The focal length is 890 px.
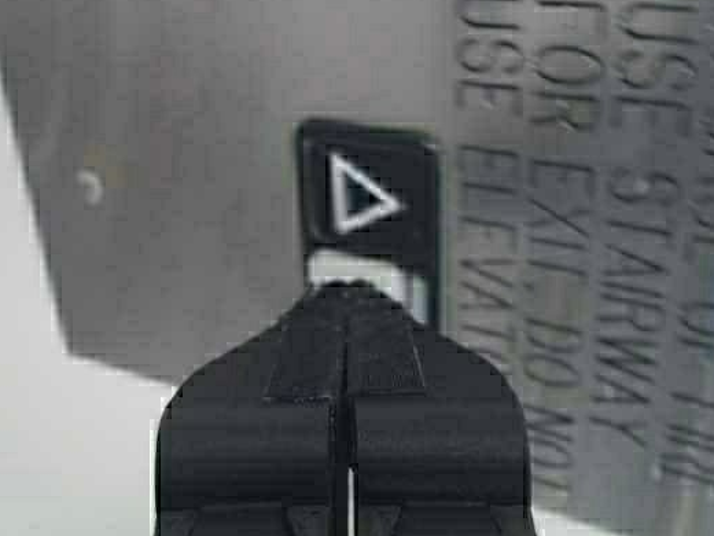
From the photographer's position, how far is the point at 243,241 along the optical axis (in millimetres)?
231

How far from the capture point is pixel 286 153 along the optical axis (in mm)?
212

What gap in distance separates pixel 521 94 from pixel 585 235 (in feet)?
0.11

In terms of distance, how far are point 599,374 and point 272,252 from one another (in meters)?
0.09

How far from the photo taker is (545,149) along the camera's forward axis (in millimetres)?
179

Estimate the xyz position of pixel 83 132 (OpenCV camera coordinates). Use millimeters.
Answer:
(-75, -37, 240)

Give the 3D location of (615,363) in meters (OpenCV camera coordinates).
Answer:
(0.057, 0.021, 0.193)

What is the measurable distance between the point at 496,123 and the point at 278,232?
6.8 centimetres

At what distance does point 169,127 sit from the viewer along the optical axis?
8.88 inches

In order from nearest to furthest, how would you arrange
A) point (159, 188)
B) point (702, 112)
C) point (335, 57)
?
point (702, 112) < point (335, 57) < point (159, 188)

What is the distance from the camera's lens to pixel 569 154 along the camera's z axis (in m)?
0.18

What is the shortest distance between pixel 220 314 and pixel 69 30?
85 mm

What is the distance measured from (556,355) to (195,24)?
11.5 cm

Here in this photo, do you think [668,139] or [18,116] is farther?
[18,116]

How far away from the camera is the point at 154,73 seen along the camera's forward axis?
220 mm

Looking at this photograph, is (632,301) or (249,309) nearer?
(632,301)

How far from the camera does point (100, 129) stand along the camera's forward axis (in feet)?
0.78

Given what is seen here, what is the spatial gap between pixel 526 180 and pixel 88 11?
0.390 ft

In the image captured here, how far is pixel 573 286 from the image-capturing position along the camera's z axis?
7.47 inches

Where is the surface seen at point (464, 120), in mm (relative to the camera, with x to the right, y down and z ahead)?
(23, -31, 185)

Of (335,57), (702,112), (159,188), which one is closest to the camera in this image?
(702,112)

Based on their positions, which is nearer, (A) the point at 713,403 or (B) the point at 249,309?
(A) the point at 713,403

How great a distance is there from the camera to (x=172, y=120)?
0.22 metres
